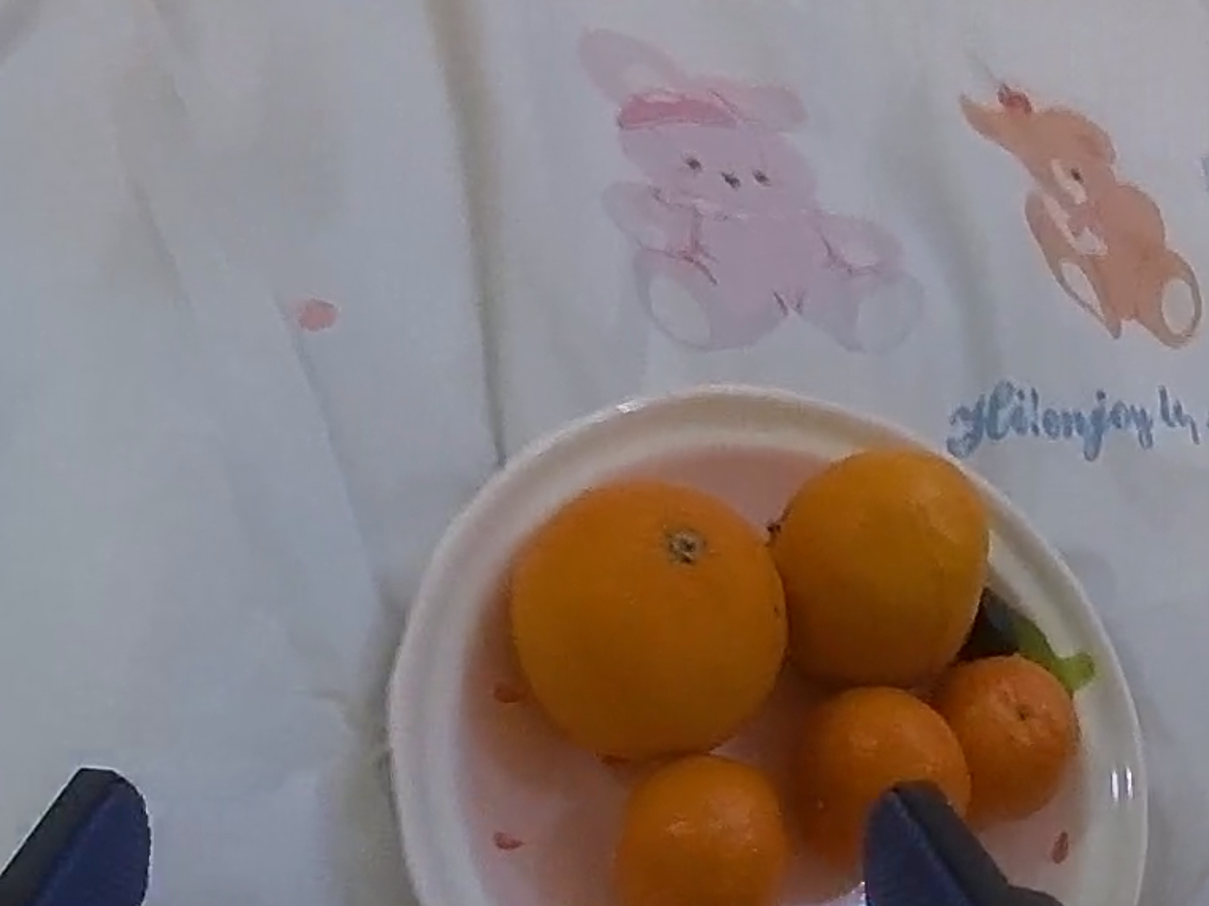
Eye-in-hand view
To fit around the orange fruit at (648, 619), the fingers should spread 0.06 meters.
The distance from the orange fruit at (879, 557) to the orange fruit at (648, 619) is 0.06 meters.
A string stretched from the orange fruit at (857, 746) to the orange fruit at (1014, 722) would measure 0.05 meters.
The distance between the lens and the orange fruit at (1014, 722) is 0.21 meters.
